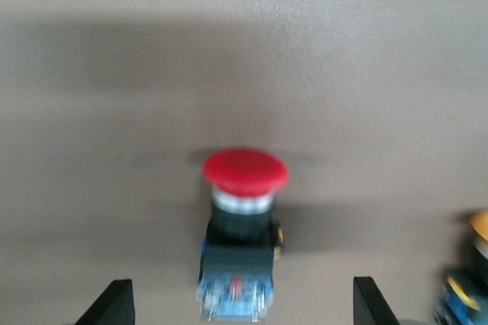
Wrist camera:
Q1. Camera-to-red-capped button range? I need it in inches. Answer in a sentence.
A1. In camera coordinates, the red-capped button has a depth of 6.3 in.

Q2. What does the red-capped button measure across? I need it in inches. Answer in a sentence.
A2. The red-capped button is approximately 1.5 in in width.

